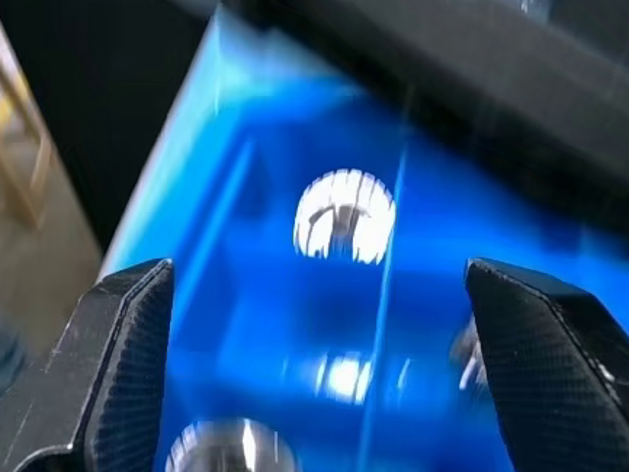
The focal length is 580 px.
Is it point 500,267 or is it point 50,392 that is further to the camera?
point 500,267

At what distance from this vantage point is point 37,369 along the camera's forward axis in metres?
0.066

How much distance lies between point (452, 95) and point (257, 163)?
12.9 centimetres

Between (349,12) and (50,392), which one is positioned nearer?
(50,392)

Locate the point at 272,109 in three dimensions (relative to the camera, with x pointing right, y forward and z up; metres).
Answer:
(-0.015, 0.204, 0.045)

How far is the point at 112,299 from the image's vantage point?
0.078m

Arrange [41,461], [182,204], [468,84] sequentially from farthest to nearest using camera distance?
[182,204]
[468,84]
[41,461]

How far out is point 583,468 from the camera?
0.236 ft

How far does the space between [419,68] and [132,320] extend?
0.054 metres

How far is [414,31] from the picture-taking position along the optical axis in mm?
83

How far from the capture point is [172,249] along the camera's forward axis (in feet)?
0.540

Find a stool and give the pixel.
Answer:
[0,141]

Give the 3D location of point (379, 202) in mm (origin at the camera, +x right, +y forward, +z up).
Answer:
(21, 193, 11)

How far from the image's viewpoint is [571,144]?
7.7 centimetres

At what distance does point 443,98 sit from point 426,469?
11.2 cm

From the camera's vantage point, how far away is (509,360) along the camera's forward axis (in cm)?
9.2

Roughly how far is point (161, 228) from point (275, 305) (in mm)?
47

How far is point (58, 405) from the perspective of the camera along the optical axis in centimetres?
6.1
